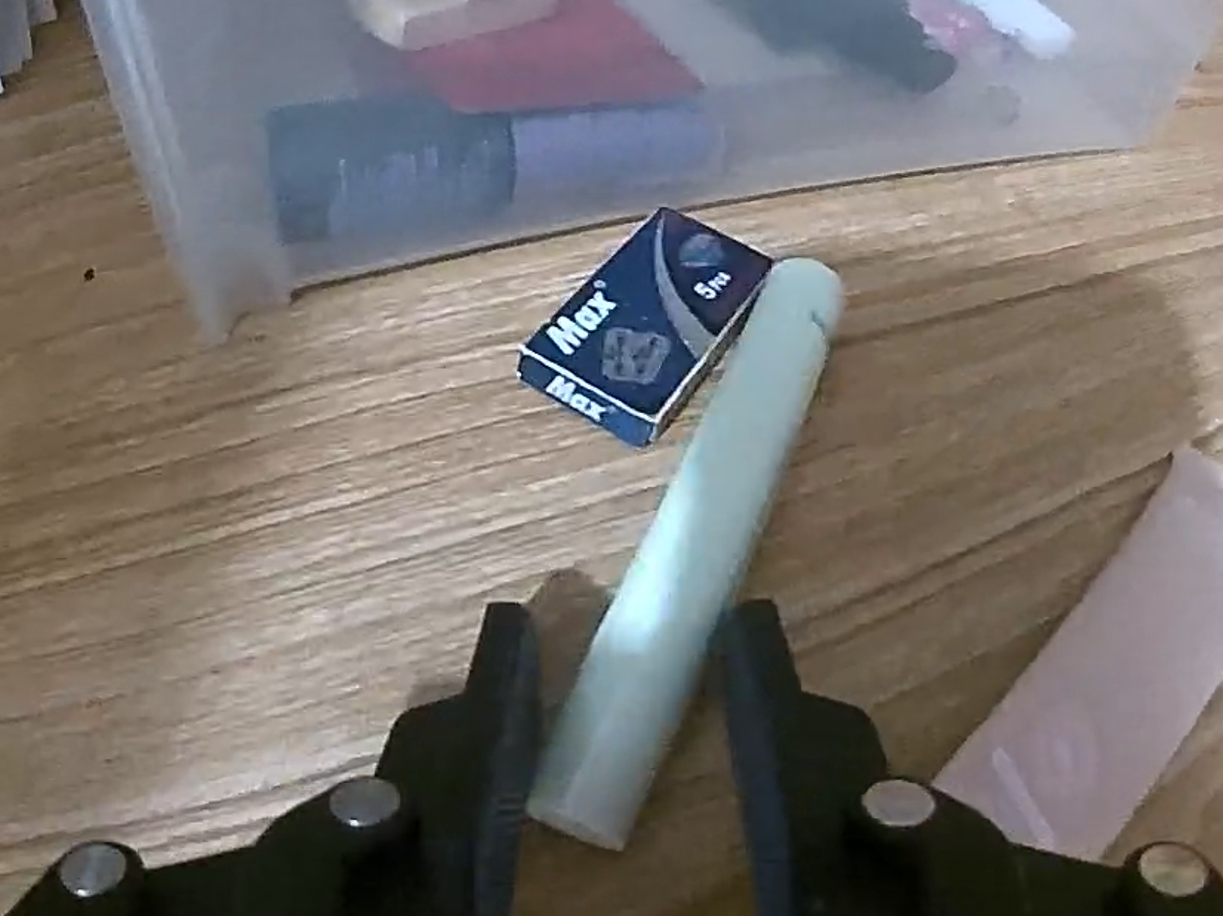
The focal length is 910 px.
Q1. Hey, which is nearer the camera, the blue Max box or the pale green tube?
A1. The pale green tube

Q2. Please work out how wide the blue Max box is. Use inches. Roughly is fine.
A2. Approximately 1 in

